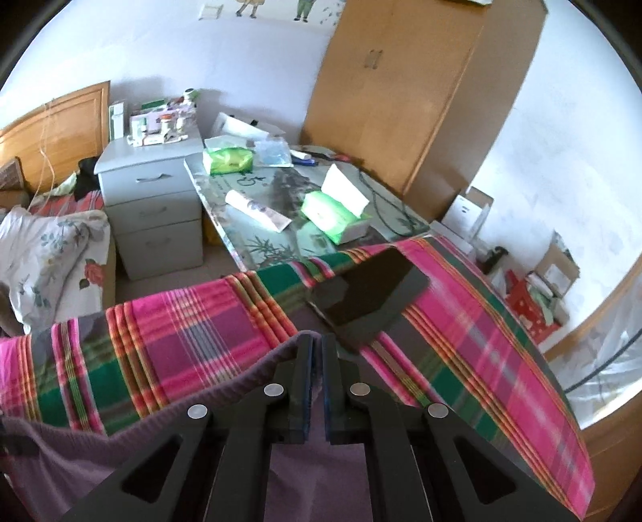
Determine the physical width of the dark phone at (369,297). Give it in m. 0.080 m
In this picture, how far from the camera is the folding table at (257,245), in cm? 47.0 cm
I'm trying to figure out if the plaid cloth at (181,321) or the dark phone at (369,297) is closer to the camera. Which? the plaid cloth
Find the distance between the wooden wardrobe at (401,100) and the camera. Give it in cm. 73.6 cm
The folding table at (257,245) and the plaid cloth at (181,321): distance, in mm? 294 mm
